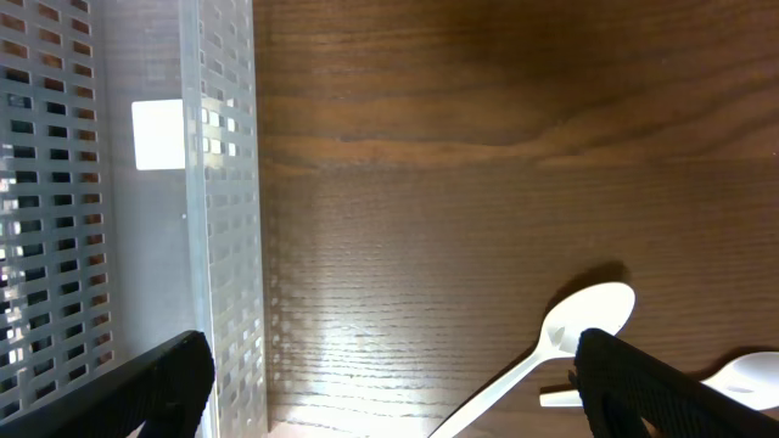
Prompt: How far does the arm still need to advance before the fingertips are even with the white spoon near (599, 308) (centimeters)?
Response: 12.5

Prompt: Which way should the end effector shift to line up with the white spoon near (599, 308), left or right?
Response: right

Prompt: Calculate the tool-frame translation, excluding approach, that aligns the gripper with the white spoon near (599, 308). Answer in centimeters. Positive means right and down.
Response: (13.0, 8.0)

